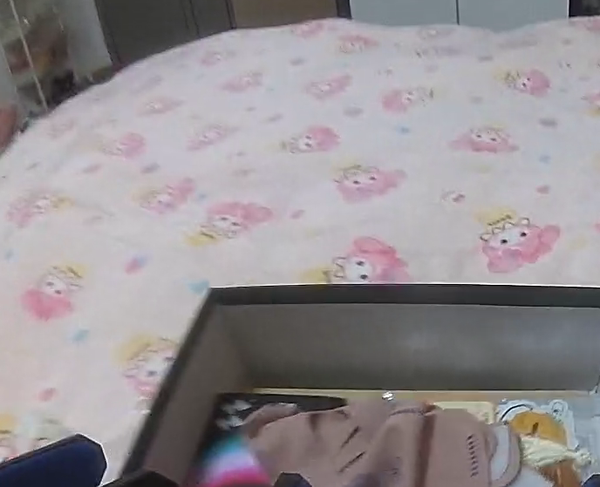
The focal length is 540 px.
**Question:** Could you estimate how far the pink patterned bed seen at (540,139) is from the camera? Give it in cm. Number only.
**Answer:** 65.1

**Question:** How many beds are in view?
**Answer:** There is one bed in view.

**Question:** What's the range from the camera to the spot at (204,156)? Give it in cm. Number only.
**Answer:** 80.4

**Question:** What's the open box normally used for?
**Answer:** It's normally used for storing and carrying things.

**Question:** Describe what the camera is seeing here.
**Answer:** An open dark-edged box holding a brownish-pink cloth and other small items sits in front of a bed with a pale pink cover printed with cartoon characters.

